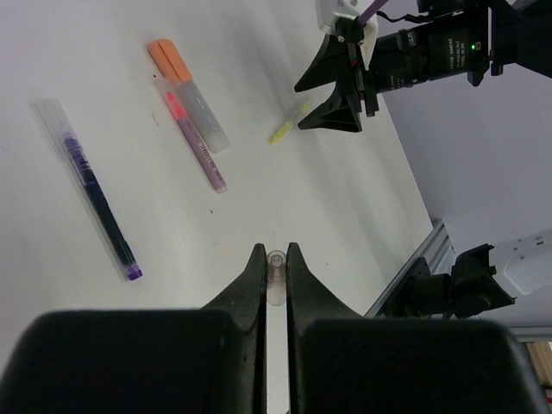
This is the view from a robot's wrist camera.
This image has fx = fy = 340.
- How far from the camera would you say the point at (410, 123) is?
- 78.3 centimeters.
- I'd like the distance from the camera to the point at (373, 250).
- 52.8 centimeters.
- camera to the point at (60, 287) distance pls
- 21.7 centimeters.
